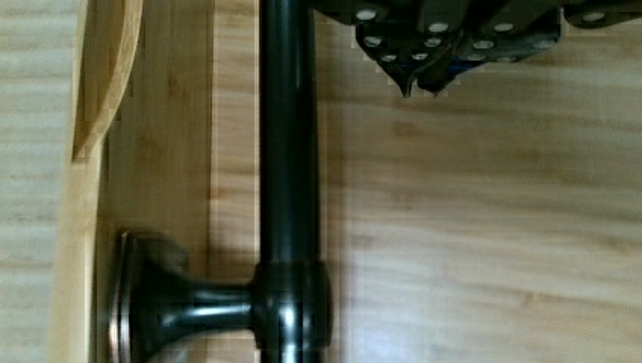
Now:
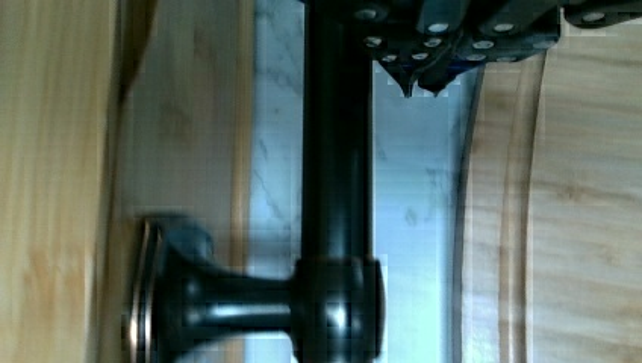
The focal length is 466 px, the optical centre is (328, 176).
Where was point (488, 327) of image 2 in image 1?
out of view
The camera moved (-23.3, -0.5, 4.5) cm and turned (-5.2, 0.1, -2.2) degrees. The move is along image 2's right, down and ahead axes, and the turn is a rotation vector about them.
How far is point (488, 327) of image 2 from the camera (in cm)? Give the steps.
In image 1: out of view, so can't triangulate
Depth by eye ≈ 18.0 cm
